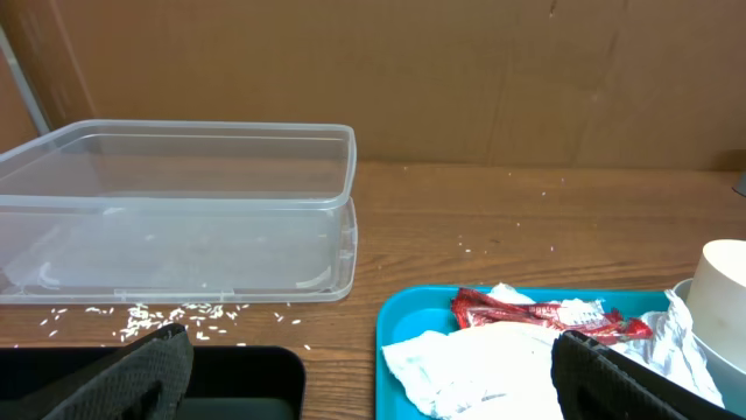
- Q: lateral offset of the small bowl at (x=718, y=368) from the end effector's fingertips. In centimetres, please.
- Just about 22.2 cm to the right.
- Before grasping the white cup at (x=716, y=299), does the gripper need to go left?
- no
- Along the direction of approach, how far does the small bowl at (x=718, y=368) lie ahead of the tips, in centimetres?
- It's 10.3 cm.
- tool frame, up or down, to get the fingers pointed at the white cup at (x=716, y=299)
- It's down.
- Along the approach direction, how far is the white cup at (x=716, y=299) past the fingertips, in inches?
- Something like 5.0 in.
